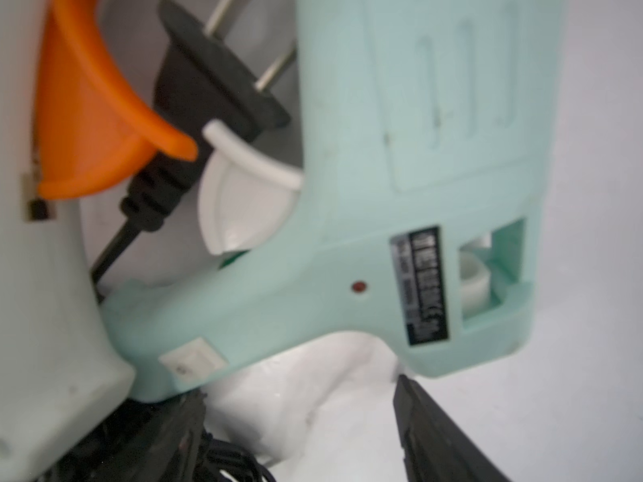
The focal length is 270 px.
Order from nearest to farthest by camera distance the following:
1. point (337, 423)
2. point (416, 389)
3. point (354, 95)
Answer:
point (354, 95) → point (416, 389) → point (337, 423)

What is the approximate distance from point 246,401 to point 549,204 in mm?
120

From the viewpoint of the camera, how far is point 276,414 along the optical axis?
11.3 centimetres

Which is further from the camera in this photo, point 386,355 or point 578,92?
point 386,355

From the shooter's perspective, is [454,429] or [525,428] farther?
[525,428]

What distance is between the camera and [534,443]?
0.364 ft

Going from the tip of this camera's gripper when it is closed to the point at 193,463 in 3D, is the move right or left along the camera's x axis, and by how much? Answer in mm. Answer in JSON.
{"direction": "left", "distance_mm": 34}

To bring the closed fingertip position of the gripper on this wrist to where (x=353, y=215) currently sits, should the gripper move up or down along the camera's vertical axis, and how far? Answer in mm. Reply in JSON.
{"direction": "up", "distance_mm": 55}

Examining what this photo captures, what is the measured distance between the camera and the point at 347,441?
0.118 meters

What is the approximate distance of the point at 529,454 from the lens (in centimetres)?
11.4

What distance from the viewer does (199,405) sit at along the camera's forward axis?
86 millimetres

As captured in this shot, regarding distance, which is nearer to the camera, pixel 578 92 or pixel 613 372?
pixel 578 92

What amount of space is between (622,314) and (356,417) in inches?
3.56

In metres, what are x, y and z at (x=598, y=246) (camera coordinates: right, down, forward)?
(0.071, 0.001, 0.075)

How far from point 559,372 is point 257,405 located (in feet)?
0.357

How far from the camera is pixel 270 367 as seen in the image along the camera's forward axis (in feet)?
0.334

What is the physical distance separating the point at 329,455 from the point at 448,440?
0.248 feet

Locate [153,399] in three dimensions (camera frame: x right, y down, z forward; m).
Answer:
(-0.049, 0.042, 0.074)

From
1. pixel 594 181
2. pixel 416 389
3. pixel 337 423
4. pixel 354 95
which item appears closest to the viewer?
pixel 354 95

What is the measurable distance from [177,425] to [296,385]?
0.148 ft

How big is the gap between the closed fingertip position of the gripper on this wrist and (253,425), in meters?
0.042

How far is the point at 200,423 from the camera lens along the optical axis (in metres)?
0.088

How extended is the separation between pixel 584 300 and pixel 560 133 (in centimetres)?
4.8

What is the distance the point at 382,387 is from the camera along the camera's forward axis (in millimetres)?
103

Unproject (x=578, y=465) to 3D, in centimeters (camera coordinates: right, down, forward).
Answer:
(10.1, 8.3, 11.5)

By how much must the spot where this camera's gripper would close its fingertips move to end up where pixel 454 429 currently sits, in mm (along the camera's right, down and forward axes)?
(41, -4, -21)

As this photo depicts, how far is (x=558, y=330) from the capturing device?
0.087m
